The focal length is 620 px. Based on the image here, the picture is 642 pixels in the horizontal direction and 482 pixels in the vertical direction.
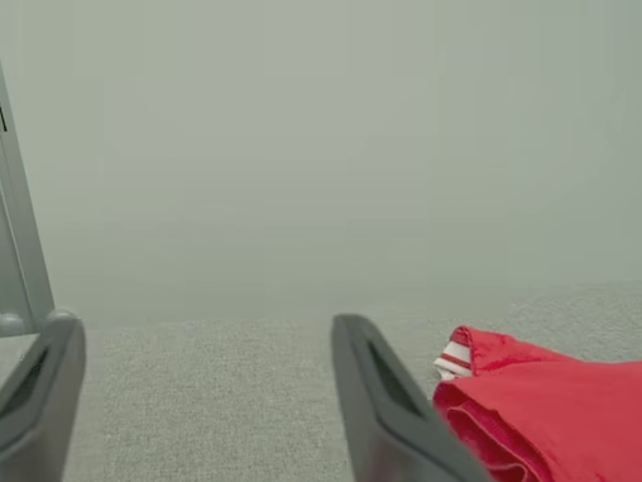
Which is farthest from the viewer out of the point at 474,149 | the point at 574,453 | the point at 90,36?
the point at 474,149

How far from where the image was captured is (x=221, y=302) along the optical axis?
770 millimetres

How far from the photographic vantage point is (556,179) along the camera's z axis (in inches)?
31.17

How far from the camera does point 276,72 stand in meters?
0.691

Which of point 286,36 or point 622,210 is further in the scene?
point 622,210

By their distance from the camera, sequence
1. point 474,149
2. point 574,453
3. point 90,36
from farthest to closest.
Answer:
point 474,149
point 90,36
point 574,453

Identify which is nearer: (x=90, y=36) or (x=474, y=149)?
(x=90, y=36)

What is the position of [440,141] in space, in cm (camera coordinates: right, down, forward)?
(12.8, -11.0, 75.1)

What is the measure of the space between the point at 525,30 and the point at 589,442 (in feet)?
1.798

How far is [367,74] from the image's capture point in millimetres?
710

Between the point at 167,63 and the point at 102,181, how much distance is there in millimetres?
151

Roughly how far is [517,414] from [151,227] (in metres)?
0.528

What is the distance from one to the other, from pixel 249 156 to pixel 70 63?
221mm

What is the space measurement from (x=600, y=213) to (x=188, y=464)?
66.0 cm

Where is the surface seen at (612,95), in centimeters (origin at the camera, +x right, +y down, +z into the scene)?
(30.9, -15.6, 76.8)

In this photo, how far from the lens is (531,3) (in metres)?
0.717

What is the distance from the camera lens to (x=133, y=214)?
2.344 ft

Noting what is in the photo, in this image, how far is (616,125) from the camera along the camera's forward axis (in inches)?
30.78

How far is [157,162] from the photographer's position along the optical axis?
699mm

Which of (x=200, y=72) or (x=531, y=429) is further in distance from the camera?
(x=200, y=72)

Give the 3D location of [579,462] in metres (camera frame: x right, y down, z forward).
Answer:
(0.101, 0.089, 0.268)

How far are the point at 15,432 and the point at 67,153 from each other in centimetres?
65.8

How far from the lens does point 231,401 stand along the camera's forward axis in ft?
1.156
